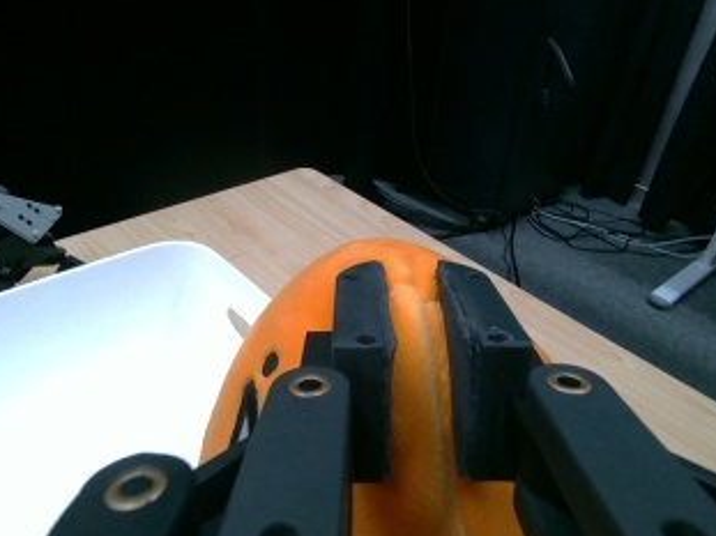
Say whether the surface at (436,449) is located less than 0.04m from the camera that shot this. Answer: no
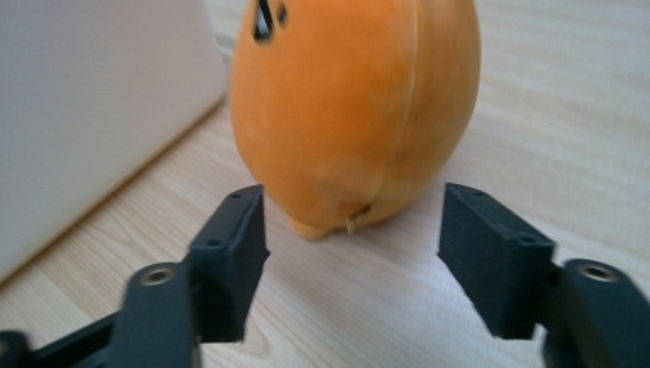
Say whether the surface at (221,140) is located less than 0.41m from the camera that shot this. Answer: yes
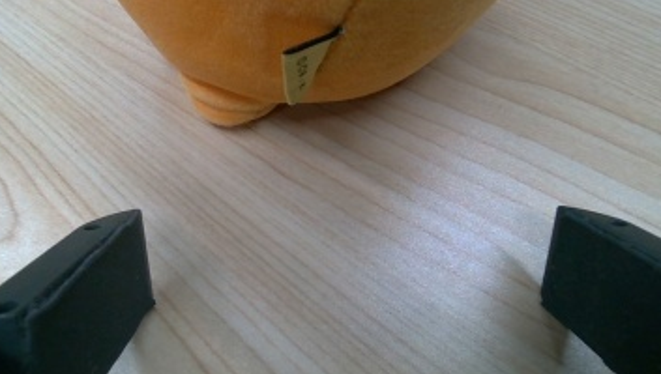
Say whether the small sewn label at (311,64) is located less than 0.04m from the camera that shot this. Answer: no
